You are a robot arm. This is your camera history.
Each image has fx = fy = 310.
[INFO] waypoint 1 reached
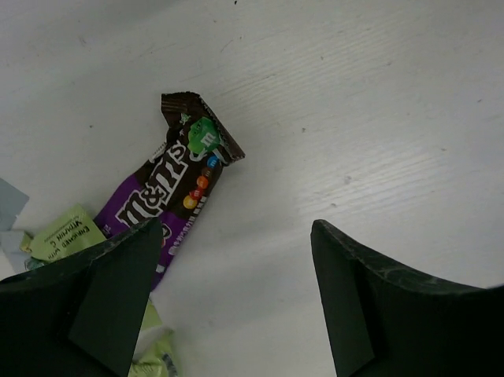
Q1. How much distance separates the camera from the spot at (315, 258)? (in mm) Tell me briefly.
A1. 143 mm or so.

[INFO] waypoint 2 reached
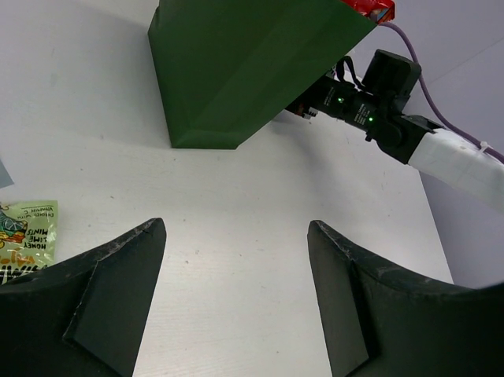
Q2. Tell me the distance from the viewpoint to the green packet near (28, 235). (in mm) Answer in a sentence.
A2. It's 300 mm away.

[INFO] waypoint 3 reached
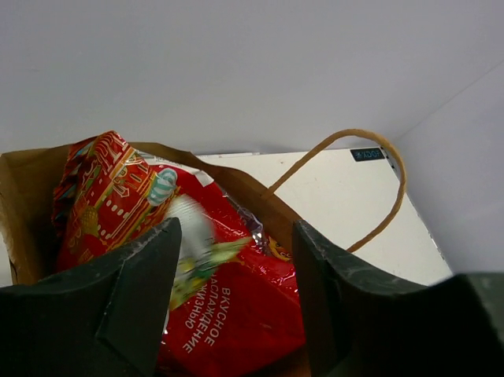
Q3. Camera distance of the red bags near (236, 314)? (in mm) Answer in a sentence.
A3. The depth is 223 mm.

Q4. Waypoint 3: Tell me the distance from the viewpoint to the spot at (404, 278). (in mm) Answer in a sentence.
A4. I'd estimate 610 mm.

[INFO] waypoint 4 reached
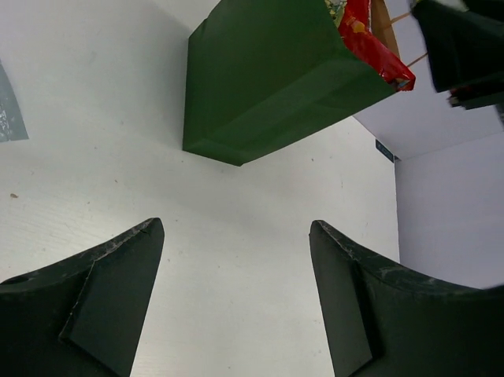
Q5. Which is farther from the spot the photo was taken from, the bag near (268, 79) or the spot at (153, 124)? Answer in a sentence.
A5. That would be the spot at (153, 124).

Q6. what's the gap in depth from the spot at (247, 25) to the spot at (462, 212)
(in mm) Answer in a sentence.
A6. The gap is 439 mm.

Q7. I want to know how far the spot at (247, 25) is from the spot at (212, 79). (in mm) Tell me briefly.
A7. Looks like 82 mm.

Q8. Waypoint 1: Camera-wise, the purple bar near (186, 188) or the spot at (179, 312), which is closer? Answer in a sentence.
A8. It's the purple bar near (186, 188).

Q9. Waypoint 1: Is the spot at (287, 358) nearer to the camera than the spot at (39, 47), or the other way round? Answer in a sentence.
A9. It's the spot at (39, 47).

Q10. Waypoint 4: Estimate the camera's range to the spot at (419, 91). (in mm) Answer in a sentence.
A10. The camera is 739 mm from the spot at (419, 91).

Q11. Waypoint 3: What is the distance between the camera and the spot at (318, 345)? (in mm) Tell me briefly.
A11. Close to 93 mm.

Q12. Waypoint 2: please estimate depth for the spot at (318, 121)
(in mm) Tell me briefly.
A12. Approximately 653 mm.

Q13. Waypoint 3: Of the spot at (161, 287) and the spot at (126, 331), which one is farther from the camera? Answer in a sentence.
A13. I'd go with the spot at (161, 287).

